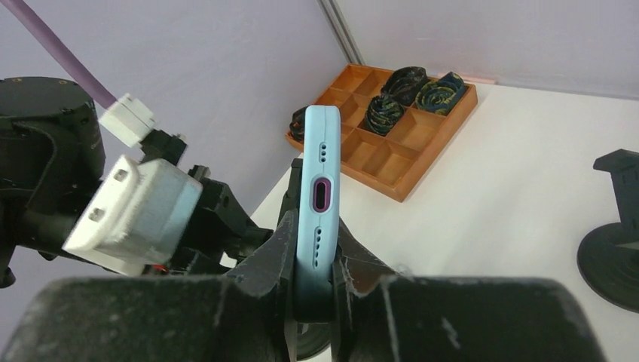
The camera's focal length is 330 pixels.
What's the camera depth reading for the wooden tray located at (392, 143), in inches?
The range from the camera to the wooden tray located at (392, 143) is 25.1 in.
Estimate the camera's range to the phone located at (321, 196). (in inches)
Looking through the camera, the phone located at (321, 196) is about 4.0 in away.
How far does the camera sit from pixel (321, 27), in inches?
The estimated depth of pixel (321, 27) from the camera is 31.2 in.
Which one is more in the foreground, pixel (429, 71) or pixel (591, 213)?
Of pixel (429, 71) and pixel (591, 213), the lower depth value goes to pixel (591, 213).
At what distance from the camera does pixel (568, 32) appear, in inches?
Measured from the camera, pixel (568, 32) is 19.9 in away.
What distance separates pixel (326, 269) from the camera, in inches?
Pixel (326, 269) is at a depth of 3.8 in.
